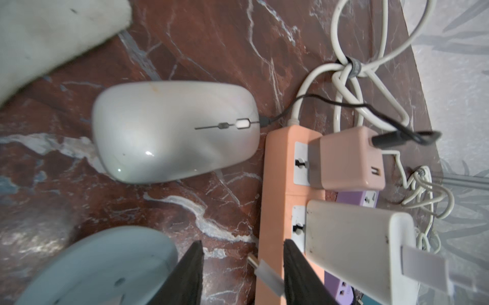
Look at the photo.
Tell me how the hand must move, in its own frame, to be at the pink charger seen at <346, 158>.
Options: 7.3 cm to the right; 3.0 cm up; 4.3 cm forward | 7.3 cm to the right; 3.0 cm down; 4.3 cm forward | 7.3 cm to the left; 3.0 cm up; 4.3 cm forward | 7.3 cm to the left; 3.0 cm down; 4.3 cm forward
7.3 cm to the right; 3.0 cm up; 4.3 cm forward
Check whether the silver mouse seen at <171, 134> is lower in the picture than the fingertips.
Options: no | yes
no
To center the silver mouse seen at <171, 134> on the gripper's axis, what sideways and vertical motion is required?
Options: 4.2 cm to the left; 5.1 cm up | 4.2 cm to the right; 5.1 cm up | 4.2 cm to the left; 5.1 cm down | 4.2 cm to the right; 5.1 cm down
4.2 cm to the left; 5.1 cm up
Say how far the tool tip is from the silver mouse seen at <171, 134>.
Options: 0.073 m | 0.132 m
0.073 m
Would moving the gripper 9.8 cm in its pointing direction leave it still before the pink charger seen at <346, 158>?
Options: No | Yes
No
